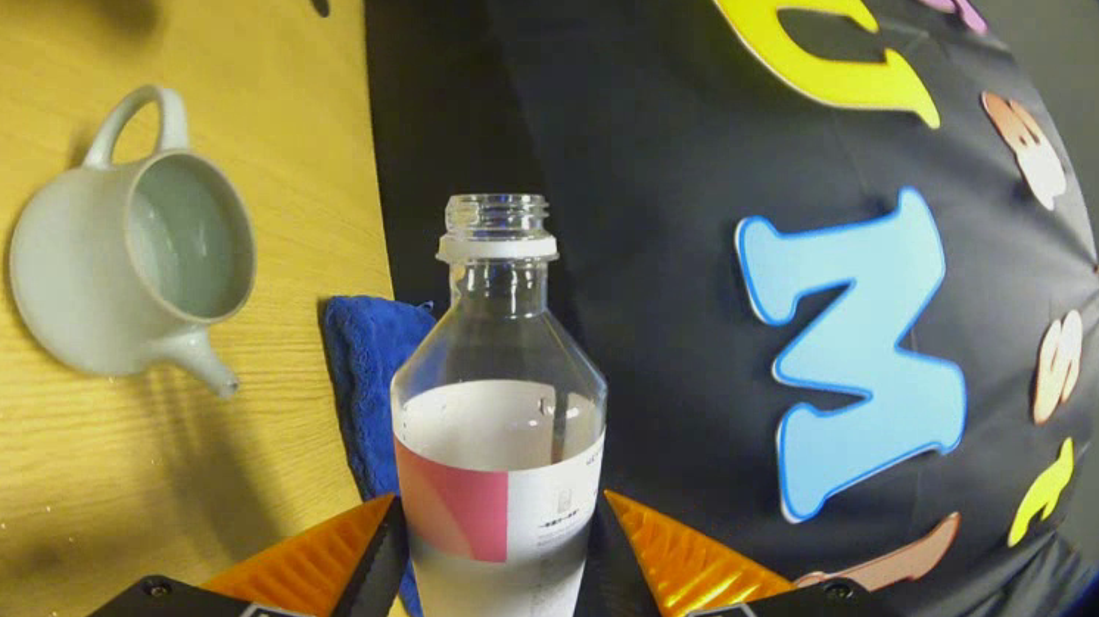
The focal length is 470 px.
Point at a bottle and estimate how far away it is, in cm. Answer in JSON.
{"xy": [501, 451], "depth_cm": 9.8}
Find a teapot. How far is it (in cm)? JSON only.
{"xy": [128, 270], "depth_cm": 9.0}
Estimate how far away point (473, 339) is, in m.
0.108
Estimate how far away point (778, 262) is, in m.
0.401
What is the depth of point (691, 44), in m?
0.410
